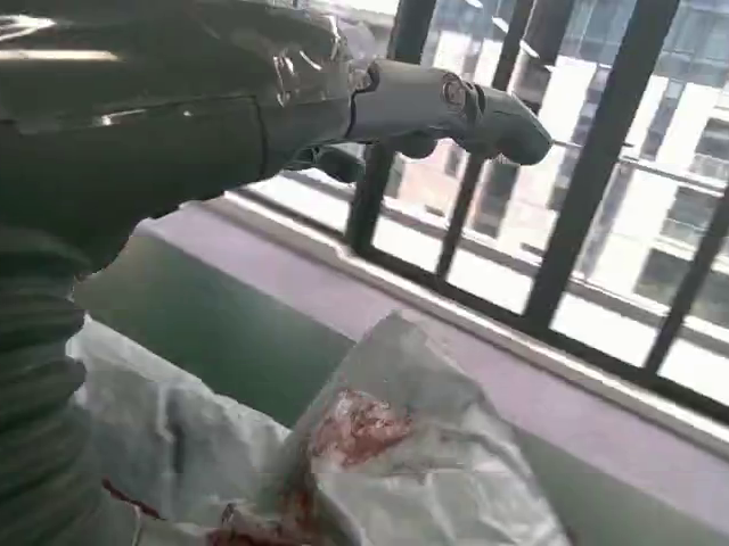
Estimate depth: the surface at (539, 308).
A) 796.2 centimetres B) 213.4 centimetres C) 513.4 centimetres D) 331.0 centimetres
B) 213.4 centimetres
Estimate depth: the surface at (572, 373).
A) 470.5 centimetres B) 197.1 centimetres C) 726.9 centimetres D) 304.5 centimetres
B) 197.1 centimetres
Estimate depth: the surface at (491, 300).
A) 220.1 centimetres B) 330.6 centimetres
A) 220.1 centimetres
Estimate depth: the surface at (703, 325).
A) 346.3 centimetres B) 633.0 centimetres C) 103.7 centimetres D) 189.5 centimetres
D) 189.5 centimetres
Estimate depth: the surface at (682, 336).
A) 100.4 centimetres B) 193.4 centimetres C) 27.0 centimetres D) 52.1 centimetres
B) 193.4 centimetres
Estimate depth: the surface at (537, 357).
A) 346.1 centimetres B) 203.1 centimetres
B) 203.1 centimetres
